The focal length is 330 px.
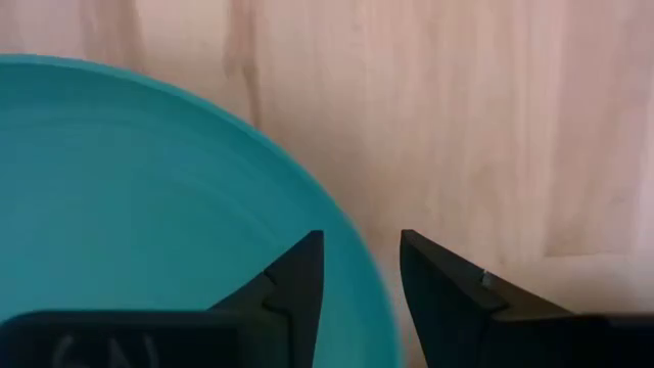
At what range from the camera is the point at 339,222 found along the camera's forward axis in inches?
6.12

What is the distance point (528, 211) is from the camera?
0.165m

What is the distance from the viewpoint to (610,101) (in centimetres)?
15.8

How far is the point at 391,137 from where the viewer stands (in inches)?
6.04

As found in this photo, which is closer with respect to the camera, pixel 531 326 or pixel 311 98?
pixel 531 326

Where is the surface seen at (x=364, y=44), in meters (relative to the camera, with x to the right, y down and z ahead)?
(0.016, -0.062, 0.145)

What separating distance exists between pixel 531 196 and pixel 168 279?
0.595 ft

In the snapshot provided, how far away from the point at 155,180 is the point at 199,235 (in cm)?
3.1

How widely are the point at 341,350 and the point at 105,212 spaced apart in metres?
0.130

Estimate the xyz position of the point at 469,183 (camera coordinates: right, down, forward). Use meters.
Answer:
(0.068, -0.001, 0.160)

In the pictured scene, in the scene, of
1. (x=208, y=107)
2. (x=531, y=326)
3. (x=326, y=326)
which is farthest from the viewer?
(x=326, y=326)

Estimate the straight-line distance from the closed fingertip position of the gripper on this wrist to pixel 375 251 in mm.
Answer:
57

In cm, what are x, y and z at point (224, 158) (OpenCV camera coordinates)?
(-4.6, -1.2, 14.7)

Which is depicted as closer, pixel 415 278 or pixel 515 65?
pixel 415 278

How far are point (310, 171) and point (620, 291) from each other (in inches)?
7.05

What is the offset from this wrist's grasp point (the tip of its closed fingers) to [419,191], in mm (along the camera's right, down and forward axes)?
(33, -16, 50)

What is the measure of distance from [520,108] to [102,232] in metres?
0.202

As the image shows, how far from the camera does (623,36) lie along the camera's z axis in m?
0.153

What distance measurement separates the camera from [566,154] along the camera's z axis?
161mm

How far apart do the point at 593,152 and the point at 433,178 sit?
0.081 m

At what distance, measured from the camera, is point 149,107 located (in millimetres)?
139

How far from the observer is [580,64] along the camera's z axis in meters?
0.154

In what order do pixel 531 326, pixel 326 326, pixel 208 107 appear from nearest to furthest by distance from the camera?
pixel 531 326 → pixel 208 107 → pixel 326 326

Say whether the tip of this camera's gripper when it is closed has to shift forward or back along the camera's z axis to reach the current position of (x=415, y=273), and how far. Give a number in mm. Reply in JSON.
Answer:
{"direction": "back", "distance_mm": 19}

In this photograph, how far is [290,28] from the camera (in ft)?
0.466

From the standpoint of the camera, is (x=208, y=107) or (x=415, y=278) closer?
(x=415, y=278)

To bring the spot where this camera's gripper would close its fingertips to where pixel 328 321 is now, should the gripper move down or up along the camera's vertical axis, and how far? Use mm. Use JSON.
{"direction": "down", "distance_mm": 48}
